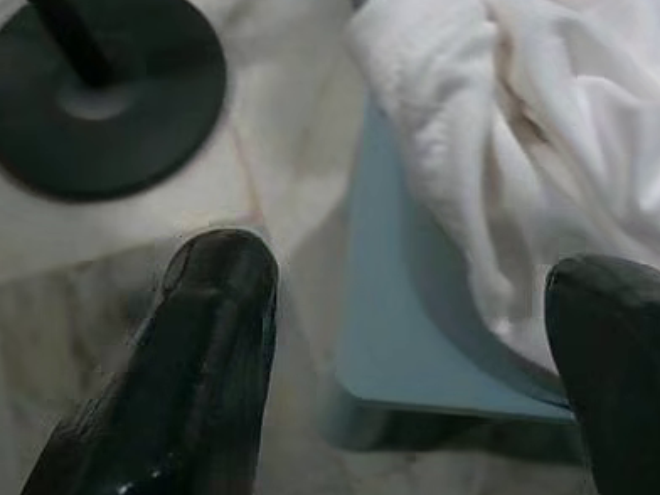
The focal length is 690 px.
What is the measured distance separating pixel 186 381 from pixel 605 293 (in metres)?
0.052

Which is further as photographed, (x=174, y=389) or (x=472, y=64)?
(x=472, y=64)

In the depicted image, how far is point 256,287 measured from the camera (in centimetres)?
8.6

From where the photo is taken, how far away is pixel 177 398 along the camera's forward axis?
2.46 inches

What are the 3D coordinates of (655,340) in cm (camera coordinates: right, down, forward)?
(3.4, 1.0, 6.9)

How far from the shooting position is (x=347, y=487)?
2.311 feet

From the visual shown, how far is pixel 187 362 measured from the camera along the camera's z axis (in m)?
0.066

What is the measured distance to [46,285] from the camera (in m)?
0.811

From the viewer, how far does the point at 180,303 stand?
7.5 centimetres

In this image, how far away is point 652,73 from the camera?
160mm

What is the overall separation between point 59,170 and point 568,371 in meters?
0.819

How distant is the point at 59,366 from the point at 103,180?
0.713ft

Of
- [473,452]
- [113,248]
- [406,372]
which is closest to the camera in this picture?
[406,372]

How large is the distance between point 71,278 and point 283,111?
320 millimetres

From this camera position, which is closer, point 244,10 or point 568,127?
point 568,127

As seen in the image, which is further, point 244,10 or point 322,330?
point 244,10

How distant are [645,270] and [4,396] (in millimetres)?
809

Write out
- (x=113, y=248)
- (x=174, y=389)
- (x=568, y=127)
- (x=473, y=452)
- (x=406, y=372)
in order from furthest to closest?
1. (x=113, y=248)
2. (x=473, y=452)
3. (x=406, y=372)
4. (x=568, y=127)
5. (x=174, y=389)

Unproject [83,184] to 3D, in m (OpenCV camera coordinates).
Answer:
(-0.290, -0.075, 0.817)

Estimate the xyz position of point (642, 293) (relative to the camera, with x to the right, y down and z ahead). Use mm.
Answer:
(37, 6, 78)

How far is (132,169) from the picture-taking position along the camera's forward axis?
81.6cm

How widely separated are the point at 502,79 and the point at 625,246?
4.9 centimetres

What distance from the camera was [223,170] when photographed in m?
0.832
